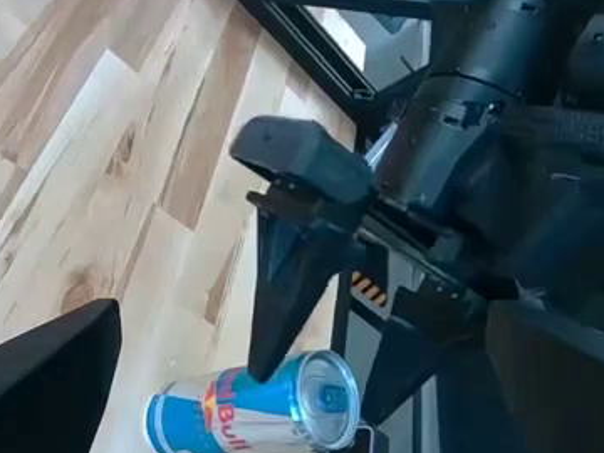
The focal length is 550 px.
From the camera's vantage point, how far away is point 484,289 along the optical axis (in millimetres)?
269

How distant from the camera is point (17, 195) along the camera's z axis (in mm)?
333

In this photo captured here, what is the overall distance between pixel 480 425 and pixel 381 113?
1819 mm

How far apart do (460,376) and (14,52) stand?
2.268 m

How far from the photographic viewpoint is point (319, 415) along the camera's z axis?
0.948 feet

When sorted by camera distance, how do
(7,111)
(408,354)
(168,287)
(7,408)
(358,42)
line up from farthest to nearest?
(358,42) > (168,287) > (7,111) > (408,354) > (7,408)

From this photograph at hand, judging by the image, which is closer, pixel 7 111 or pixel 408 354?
pixel 408 354

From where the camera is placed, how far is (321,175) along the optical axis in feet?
0.646

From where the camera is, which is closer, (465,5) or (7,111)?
(465,5)

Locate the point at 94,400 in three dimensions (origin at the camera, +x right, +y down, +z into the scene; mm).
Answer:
(-36, 30, 91)

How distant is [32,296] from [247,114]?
299mm

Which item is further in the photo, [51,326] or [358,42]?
[358,42]

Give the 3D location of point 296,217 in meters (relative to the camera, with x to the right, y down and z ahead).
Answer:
(-0.003, -0.004, 0.218)

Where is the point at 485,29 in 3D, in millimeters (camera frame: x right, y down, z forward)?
(84, -90, 255)

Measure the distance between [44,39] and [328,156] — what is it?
0.298 metres

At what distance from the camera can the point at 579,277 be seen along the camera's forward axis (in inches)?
8.67

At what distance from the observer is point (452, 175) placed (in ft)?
0.779

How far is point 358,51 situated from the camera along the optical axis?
0.797 m

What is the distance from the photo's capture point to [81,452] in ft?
0.281

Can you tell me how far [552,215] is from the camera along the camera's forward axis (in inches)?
8.18

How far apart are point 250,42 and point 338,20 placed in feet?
0.727

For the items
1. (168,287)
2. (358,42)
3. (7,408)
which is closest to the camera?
(7,408)

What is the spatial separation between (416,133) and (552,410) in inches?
6.96
